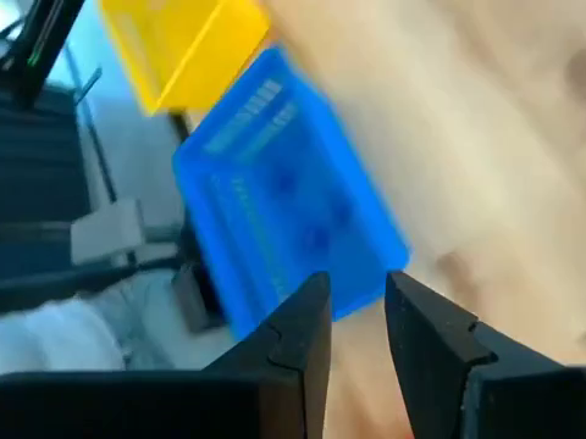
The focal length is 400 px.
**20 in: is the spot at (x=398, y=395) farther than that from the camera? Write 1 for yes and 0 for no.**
0

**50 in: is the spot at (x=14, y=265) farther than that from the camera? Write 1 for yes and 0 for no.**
1

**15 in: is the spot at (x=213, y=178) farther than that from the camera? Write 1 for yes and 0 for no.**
0

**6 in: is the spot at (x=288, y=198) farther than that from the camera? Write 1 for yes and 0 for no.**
1

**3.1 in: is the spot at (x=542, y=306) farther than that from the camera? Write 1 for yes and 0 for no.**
1

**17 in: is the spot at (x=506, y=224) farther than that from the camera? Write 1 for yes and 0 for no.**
0

